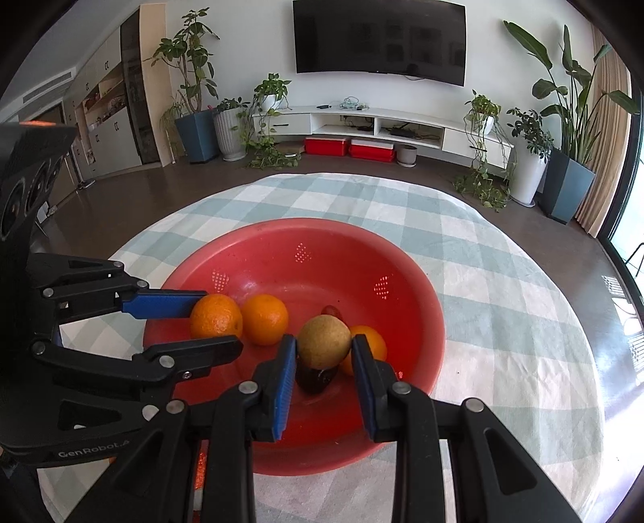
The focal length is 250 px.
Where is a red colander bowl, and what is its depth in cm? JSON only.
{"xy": [314, 264], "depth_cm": 22.4}
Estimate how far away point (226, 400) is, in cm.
7.0
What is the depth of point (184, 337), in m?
0.153
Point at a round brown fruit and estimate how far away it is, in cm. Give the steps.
Location: (323, 338)
Edge pixels: (303, 362), (343, 322)
Apparent span = sqrt((343 - 303)^2 + (362 - 322)^2) = 57 px
Real span: about 2.8 cm
Depth = focal length * real span / apparent span = 250 * 2.8 / 57 = 12.3 cm
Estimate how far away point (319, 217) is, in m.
0.325
